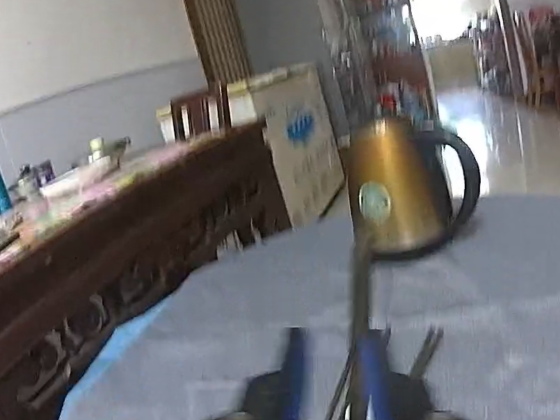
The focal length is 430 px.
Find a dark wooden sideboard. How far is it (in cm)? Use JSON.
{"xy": [4, 354], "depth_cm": 42.1}
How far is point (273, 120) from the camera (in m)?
2.030
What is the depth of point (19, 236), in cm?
58.1
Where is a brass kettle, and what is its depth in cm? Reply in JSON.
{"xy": [398, 188], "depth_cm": 60.1}
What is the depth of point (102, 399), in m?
0.470
